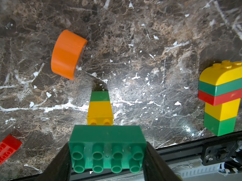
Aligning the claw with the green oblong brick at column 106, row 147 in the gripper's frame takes 0 millimeters to the right and 14 millimeters up.
